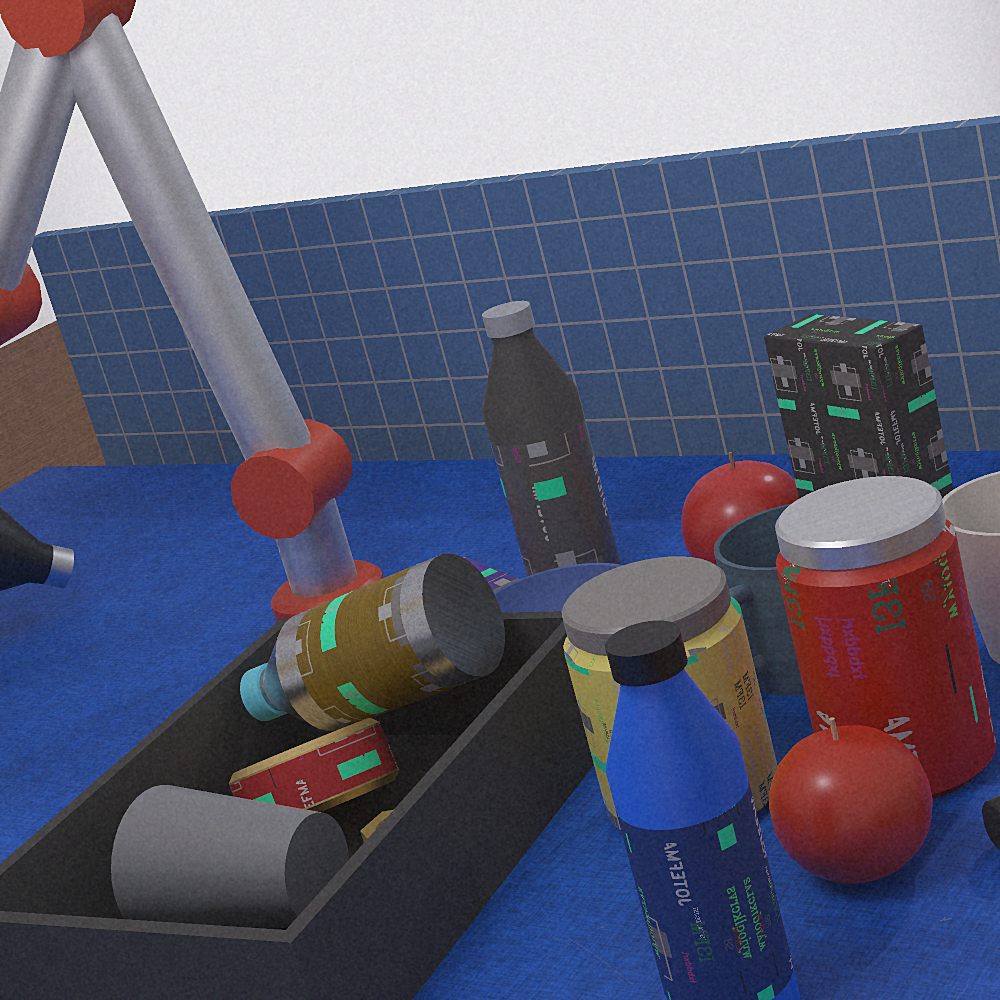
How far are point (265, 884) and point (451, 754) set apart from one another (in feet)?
0.344

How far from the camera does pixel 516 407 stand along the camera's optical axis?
1212 mm

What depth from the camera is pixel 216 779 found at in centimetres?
109.2

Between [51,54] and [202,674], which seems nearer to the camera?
[51,54]

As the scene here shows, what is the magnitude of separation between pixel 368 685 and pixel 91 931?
0.696 ft

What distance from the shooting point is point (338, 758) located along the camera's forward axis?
1016 millimetres

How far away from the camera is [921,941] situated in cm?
84.3

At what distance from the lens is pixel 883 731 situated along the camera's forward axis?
929 mm

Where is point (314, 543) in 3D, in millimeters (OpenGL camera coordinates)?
(-119, -28, -1284)

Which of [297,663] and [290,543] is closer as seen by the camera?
[297,663]

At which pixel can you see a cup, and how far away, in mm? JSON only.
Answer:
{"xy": [221, 859], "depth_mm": 940}

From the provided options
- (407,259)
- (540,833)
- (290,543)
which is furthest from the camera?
(407,259)

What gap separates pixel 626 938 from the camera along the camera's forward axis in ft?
2.958

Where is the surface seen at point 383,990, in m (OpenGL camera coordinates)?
(-0.051, -0.215, -0.880)

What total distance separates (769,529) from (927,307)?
0.345 metres

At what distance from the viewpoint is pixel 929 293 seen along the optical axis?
1398 mm

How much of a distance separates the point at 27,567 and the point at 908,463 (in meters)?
0.680

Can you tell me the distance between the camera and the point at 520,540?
4.120ft
